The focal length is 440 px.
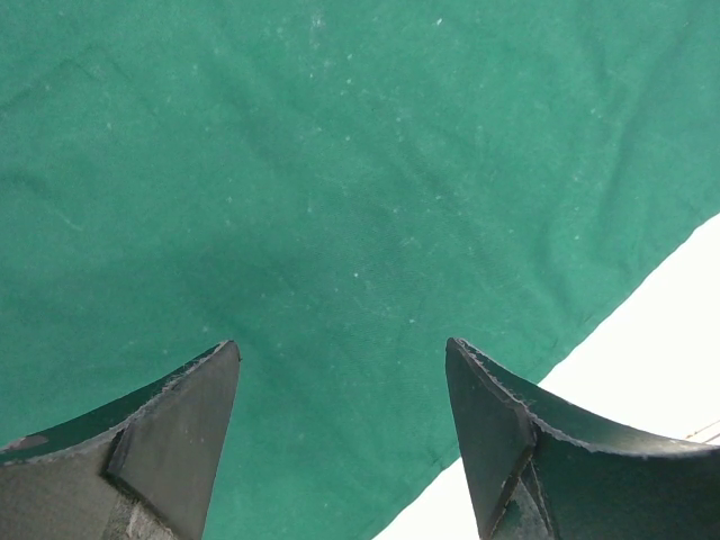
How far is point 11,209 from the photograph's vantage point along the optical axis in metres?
0.19

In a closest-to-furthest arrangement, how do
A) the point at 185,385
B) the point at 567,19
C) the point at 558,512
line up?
1. the point at 558,512
2. the point at 185,385
3. the point at 567,19

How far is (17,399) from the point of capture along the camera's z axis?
201 millimetres

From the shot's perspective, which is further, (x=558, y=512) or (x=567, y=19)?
(x=567, y=19)

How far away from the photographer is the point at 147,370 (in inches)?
8.45

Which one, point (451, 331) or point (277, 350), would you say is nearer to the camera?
point (277, 350)

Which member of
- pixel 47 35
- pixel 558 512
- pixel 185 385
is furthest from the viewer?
pixel 47 35

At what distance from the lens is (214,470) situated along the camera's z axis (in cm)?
12.0

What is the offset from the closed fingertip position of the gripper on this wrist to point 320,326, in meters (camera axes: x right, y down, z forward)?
(-0.017, 0.004, 0.088)

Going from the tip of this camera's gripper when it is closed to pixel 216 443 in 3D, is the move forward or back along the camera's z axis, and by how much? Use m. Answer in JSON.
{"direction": "back", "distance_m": 0.024}

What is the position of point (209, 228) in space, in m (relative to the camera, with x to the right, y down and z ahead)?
(-0.077, -0.022, 0.213)

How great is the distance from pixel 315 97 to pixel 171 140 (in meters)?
0.07

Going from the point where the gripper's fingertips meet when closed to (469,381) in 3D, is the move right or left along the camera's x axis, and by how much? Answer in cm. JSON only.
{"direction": "right", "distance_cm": 3.6}

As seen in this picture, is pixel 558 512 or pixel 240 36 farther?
pixel 240 36

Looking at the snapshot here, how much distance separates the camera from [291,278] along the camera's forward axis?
0.749ft

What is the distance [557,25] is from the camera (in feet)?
0.82

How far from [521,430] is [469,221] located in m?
0.18

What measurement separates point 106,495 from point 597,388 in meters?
0.31

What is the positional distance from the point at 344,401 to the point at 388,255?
0.09m

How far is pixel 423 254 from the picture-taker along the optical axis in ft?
0.81

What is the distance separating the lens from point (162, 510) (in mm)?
89

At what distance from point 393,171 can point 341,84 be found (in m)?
0.05

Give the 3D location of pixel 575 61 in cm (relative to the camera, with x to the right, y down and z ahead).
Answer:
(12.3, -12.5, 25.6)

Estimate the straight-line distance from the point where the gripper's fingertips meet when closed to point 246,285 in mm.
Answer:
93

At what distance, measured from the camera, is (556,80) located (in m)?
0.25

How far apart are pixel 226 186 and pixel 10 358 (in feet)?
0.41

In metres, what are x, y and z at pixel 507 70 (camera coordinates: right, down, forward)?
(0.079, -0.114, 0.245)
